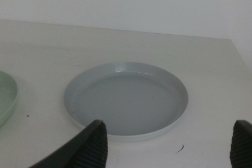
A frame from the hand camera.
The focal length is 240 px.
the grey bowl at <126, 98> left/right from fingers ... Left by 2.4 inches
TCP to the grey bowl at <126, 98> along tool axis ... 10.0 inches
